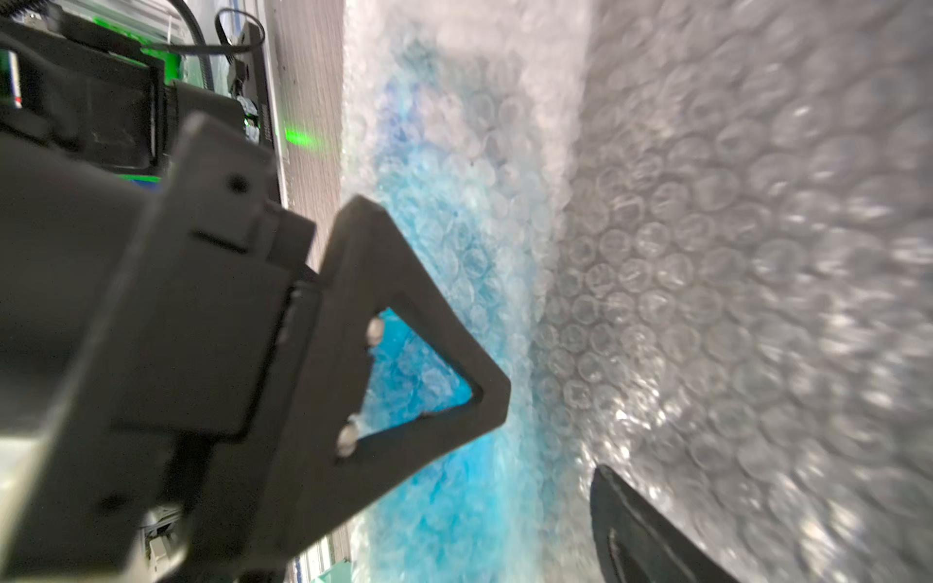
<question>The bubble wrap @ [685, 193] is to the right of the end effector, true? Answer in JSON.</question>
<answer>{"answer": true}</answer>
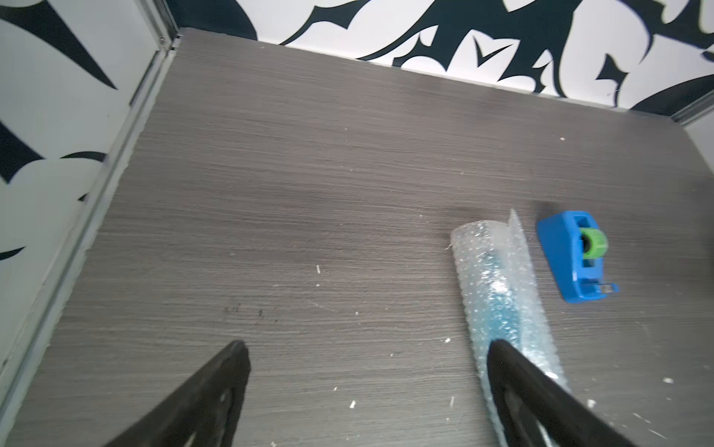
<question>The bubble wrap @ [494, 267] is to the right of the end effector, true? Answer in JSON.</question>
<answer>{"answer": true}</answer>
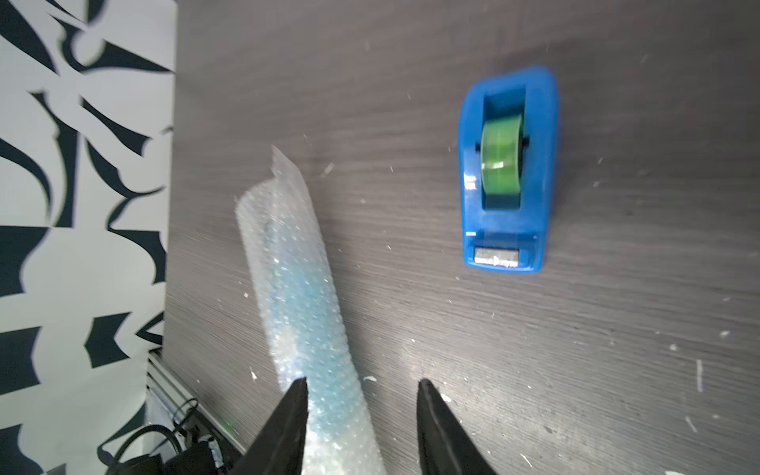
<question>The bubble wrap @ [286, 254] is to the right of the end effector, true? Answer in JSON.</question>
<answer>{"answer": false}</answer>
